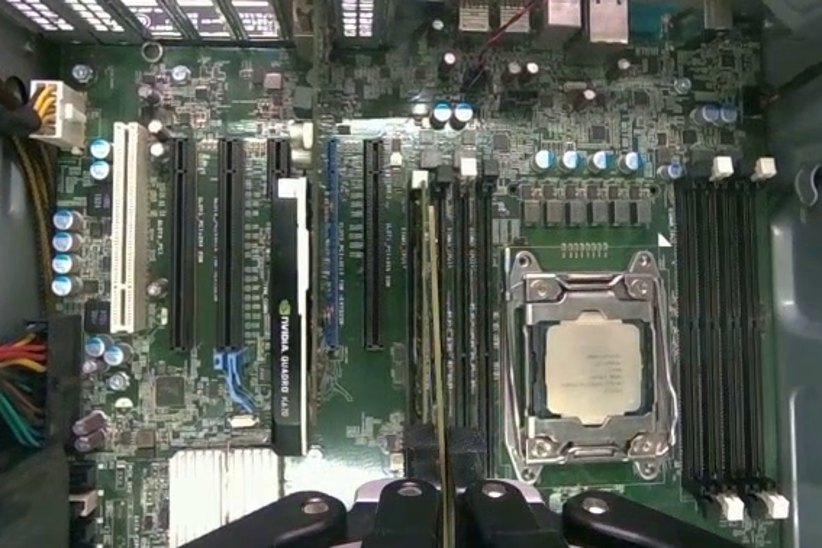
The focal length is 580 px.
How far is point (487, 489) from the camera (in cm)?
11.8
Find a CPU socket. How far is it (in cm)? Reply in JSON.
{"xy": [587, 376], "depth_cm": 25.1}
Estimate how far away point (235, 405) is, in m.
0.246
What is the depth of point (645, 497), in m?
0.257
